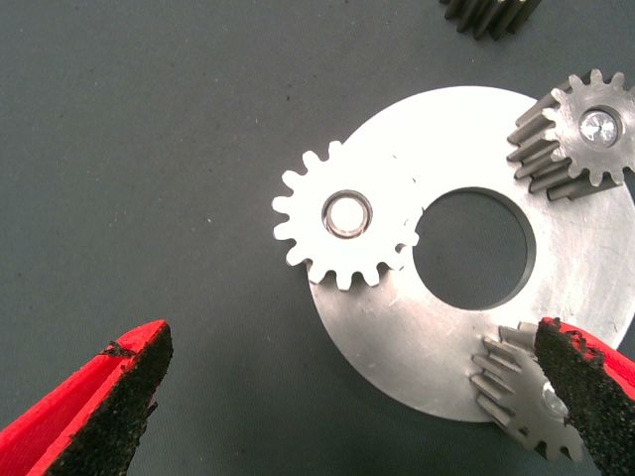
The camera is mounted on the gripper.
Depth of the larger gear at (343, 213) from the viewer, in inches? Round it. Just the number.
5
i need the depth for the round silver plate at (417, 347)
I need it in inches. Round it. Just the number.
6
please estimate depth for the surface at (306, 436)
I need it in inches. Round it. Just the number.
6
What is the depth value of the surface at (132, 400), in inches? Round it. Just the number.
3
